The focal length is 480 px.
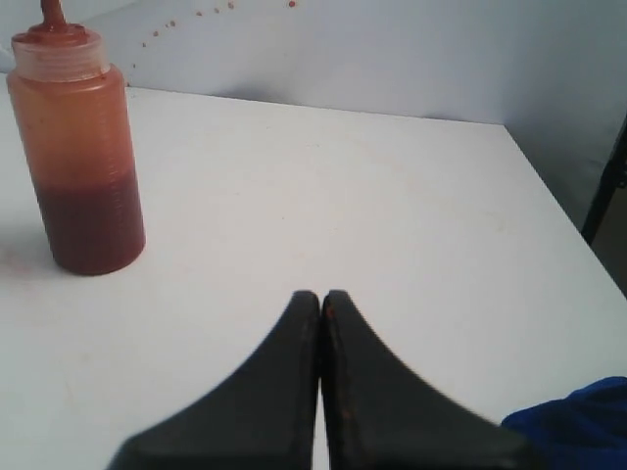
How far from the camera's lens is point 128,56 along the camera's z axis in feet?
2.328

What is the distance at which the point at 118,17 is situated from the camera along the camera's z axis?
2.224 ft

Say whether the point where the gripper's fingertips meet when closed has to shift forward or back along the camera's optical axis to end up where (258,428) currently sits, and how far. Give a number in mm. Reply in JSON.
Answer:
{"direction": "back", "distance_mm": 61}

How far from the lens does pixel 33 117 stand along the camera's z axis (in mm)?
311

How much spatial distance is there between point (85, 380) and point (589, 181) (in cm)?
80.3

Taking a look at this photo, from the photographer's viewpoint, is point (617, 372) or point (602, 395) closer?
point (602, 395)

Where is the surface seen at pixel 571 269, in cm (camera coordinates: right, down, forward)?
(24.6, 5.2, 46.3)

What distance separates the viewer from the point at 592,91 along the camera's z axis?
725 mm

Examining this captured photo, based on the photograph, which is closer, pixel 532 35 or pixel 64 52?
pixel 64 52

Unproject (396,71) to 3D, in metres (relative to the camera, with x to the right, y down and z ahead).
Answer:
(0.123, -0.211, 0.715)

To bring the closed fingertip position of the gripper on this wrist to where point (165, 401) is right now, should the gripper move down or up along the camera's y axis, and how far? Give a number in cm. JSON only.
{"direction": "down", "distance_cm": 8.4}

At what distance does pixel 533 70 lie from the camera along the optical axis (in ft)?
2.328

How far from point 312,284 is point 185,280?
10.4 centimetres

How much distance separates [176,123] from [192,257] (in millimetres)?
278

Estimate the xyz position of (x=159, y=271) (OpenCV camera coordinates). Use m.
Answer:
(-0.127, 0.047, 0.402)

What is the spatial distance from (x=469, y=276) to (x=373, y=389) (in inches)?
15.32

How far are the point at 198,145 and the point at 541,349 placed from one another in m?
0.428

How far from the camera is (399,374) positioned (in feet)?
0.256

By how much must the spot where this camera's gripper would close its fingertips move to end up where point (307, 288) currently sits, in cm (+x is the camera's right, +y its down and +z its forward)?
(-0.6, 2.7, 28.3)

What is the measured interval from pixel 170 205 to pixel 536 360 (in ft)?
1.152

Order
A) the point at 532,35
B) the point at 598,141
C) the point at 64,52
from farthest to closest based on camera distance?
the point at 598,141 > the point at 532,35 > the point at 64,52

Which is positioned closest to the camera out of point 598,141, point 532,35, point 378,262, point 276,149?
point 378,262

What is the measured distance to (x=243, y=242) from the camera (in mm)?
444

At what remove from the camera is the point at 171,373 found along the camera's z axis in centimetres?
32.3

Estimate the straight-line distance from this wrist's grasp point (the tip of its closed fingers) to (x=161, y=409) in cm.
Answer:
22.2

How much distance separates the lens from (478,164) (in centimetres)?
63.0
